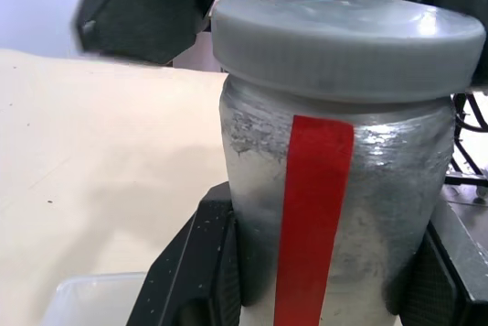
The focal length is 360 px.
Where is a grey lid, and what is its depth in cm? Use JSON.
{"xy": [314, 51], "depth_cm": 5.2}
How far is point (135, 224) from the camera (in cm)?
29.9
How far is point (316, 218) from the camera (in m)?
0.060
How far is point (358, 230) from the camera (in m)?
0.061
